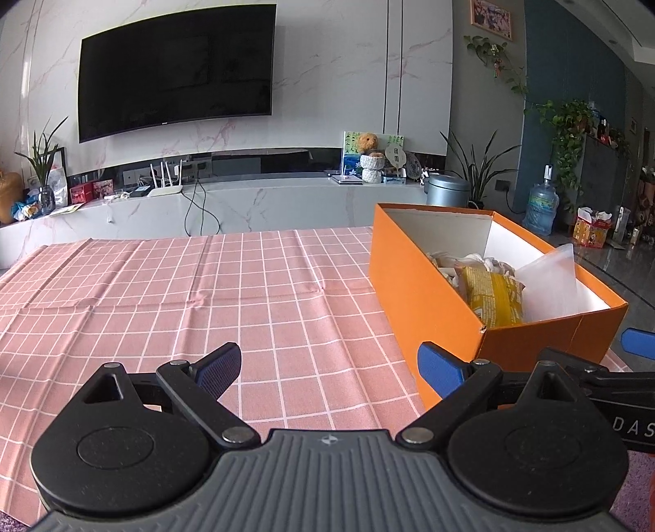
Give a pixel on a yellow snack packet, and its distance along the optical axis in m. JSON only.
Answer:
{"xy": [495, 301], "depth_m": 0.242}

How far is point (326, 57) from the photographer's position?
1468 mm

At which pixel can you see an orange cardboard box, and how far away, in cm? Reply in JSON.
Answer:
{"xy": [414, 282], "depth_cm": 28.7}

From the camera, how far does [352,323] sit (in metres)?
0.368

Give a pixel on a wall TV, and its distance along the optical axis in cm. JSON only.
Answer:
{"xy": [176, 74], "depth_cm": 124.4}

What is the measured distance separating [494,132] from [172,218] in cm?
224.4

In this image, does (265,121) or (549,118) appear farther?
(549,118)

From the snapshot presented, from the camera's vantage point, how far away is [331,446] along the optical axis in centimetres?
5.7

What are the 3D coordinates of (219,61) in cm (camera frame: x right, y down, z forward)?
(-59.1, -113.7, 127.3)

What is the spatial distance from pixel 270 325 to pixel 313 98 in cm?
162.9

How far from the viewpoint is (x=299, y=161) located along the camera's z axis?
1.743 metres

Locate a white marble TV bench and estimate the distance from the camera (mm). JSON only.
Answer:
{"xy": [246, 205], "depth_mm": 1536}

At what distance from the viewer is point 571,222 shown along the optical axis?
2084 mm

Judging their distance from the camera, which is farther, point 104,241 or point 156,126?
point 156,126

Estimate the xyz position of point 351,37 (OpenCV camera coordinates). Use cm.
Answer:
(13.0, -141.0, 142.7)

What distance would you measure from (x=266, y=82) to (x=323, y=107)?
0.380m

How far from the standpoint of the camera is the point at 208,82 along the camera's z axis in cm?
131.7

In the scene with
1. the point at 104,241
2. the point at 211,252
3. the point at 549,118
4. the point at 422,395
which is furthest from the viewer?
the point at 549,118

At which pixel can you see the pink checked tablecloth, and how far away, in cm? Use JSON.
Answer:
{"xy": [205, 295], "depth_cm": 40.9}

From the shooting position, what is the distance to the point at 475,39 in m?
1.523

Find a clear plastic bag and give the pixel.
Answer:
(553, 278)

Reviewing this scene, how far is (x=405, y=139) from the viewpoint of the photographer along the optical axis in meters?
1.802

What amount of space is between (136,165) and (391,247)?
1.803m
